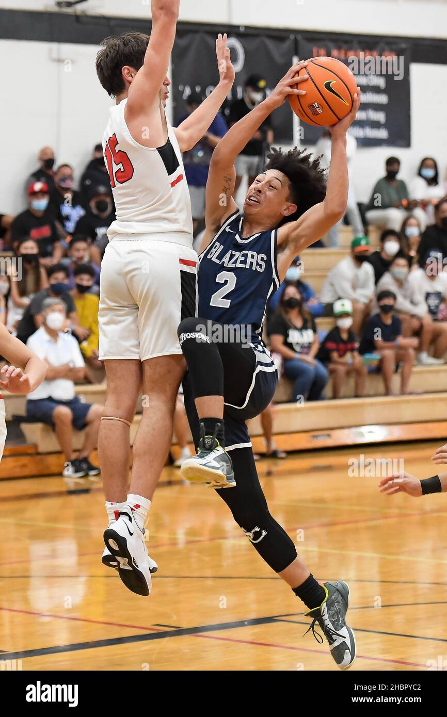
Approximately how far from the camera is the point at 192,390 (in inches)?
169

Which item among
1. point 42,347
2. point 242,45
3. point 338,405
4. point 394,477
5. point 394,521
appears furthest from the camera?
point 242,45

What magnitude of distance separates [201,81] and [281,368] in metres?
4.82

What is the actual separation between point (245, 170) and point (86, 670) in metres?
9.63

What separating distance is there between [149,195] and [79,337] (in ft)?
22.9

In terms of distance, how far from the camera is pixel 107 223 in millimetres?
12766

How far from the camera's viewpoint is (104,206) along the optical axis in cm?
1280

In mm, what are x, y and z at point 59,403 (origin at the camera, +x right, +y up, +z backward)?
(-1600, -439, -10484)

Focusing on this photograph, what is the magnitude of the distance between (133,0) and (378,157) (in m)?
4.65

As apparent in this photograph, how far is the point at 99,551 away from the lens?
730cm

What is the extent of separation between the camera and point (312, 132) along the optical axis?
16.0 metres

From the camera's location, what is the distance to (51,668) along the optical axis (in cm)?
456

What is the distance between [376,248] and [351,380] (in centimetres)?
310

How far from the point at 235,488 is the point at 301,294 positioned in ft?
25.0

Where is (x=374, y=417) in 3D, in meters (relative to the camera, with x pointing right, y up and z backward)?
(1.77, -0.69, -12.60)

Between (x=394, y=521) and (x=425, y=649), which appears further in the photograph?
(x=394, y=521)

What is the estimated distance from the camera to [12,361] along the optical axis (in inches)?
161

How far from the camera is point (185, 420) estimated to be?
11.0 metres

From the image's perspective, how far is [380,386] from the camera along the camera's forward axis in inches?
516

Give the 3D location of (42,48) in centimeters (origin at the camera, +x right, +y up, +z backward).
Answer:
(-238, 407, -1415)

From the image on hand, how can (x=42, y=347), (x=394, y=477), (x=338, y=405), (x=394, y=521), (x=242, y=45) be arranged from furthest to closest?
(x=242, y=45) > (x=338, y=405) > (x=42, y=347) > (x=394, y=521) > (x=394, y=477)

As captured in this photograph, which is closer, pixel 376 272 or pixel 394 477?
pixel 394 477
